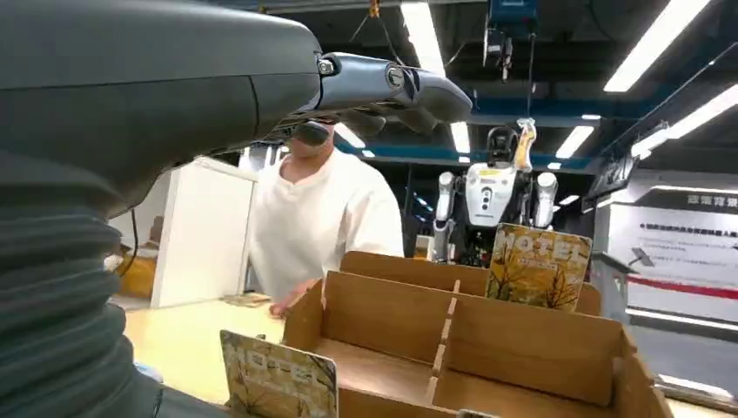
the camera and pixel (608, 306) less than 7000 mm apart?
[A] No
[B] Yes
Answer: B
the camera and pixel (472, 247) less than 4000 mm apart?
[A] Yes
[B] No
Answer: A
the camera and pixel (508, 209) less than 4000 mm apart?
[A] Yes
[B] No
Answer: A
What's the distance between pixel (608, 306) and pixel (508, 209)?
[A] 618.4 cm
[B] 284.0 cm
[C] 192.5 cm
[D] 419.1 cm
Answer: C
